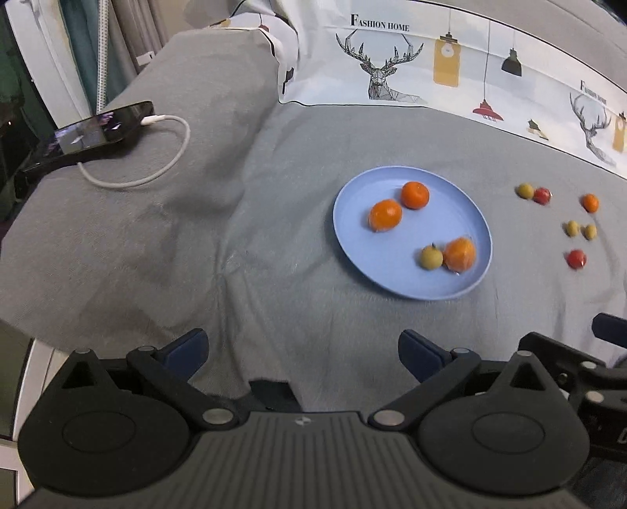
depth from camera for pixel (294, 197)
Approximately 38.2 cm
Answer this for the image: pixel (295, 168) closer to the camera than pixel (281, 327)?
No
Estimate depth: pixel (228, 499).
Approximately 3.6 cm
Which one's nearer, pixel (324, 132) or pixel (159, 139)?
Pixel (159, 139)
Estimate how far from the lens pixel (267, 111) is.
Approximately 43.8 cm
Tell me the distance between pixel (294, 197) and pixel (324, 132).
Approximately 16.9 cm
